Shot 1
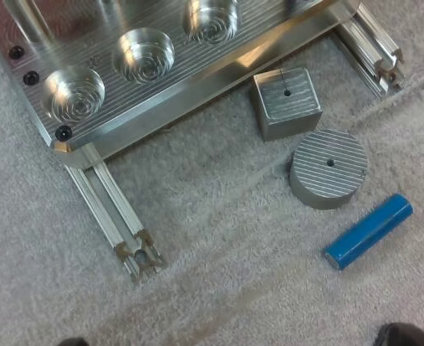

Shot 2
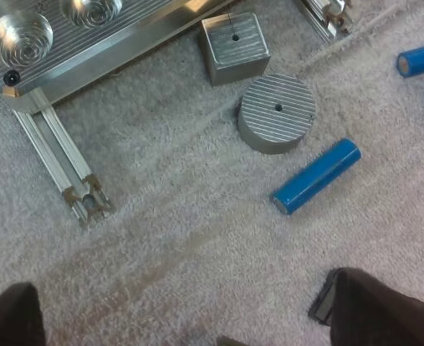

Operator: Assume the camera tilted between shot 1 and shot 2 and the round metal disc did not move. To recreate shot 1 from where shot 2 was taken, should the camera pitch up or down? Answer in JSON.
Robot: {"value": "up"}
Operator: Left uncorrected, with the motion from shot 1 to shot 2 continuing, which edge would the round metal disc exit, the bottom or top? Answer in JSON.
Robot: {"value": "top"}
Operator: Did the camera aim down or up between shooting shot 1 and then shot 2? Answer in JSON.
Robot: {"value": "down"}
